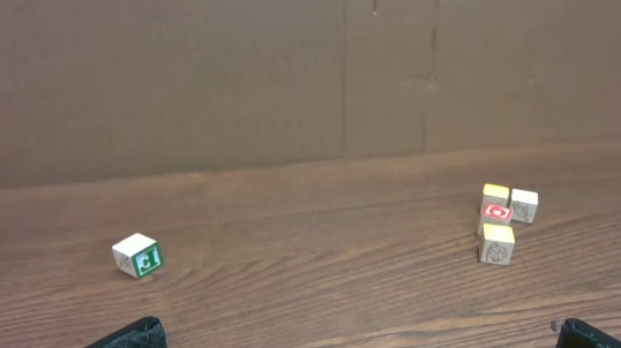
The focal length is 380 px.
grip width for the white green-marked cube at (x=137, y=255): 4.1 cm
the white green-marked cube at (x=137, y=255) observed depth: 35.4 cm
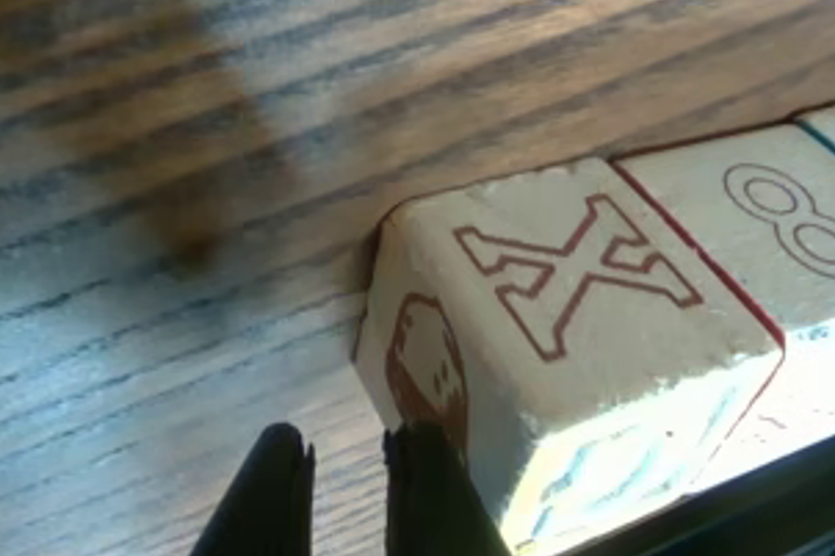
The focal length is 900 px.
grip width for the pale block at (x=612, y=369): 4.4 cm
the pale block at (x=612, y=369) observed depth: 8.4 cm
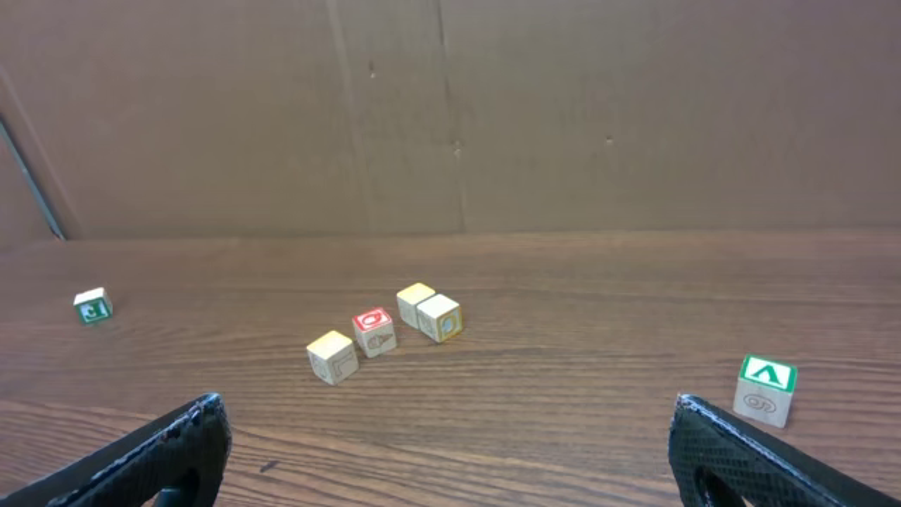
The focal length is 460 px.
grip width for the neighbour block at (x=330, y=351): 3.8 cm
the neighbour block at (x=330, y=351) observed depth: 38.2 cm
